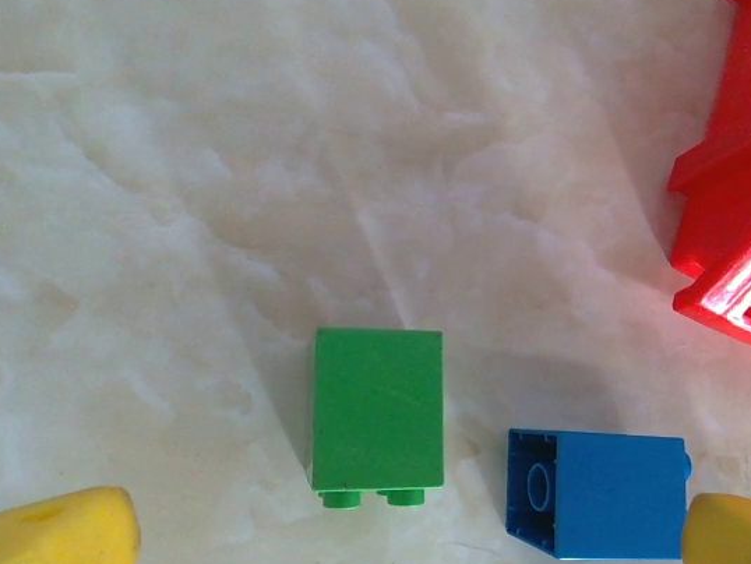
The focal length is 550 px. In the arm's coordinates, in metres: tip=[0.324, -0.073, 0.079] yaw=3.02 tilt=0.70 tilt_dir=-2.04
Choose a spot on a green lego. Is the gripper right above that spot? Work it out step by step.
Green lego: at (377, 409)
Where the gripper would land: (368, 494)
Offset right in the image ≈ 0.003 m
Offset up in the image ≈ 0.019 m
Image right, in the arm's axes = (cos(yaw), sin(yaw)) = (cos(3.02), sin(3.02)) = (-0.993, 0.121)
Image up, in the arm's axes = (-sin(yaw), cos(yaw)) = (-0.121, -0.993)
Move = offset right * image right + offset up * image up = 0.003 * (-0.993, 0.121) + 0.019 * (-0.121, -0.993) = (-0.005, -0.019) m
New position = tip + move = (0.324, -0.073) + (-0.005, -0.019) = (0.319, -0.092) m
Length of the move = sqrt((-0.005)^2 + (-0.019)^2) = 0.01965 m
Lined up (within 0.02 m)? 0.01965 < 0.02, so yes
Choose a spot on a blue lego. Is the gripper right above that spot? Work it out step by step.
Blue lego: at (596, 494)
Where the gripper would land: (368, 494)
Offset right in the image ≈ 0.060 m
Offset up in the image ≈ -0.002 m
Image right, in the arm's axes = (cos(yaw), sin(yaw)) = (cos(3.02), sin(3.02)) = (-0.993, 0.121)
Image up, in the arm's axes = (-sin(yaw), cos(yaw)) = (-0.121, -0.993)
Move = offset right * image right + offset up * image up = 0.060 * (-0.993, 0.121) + (-0.002) * (-0.121, -0.993) = (-0.059, 0.009) m
New position = tip + move = (0.324, -0.073) + (-0.059, 0.009) = (0.265, -0.064) m
Length of the move = sqrt((-0.059)^2 + 0.009^2) = 0.060 m
Lined up (within 0.02 m)? 0.060 >= 0.02, so no
